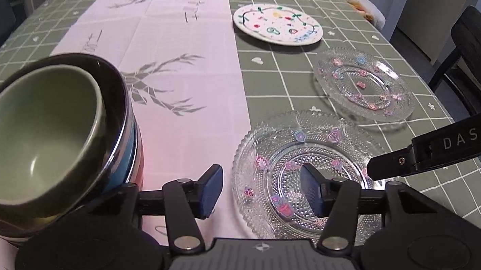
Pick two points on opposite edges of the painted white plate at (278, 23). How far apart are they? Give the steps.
Real span ≈ 14.8 cm
Edges: (233, 16), (323, 34)
Span in the image = √((323 − 233)² + (34 − 16)²) = 92 px
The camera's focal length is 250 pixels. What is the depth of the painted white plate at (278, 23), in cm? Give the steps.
Distance from the camera = focal length × real span / span in the image = 250 × 14.8 / 92 = 40.2 cm
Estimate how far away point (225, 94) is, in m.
0.271
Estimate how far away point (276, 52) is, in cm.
35.0
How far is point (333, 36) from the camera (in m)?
0.417
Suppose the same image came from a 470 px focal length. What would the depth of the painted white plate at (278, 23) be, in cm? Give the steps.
Distance from the camera = focal length × real span / span in the image = 470 × 14.8 / 92 = 75.6 cm
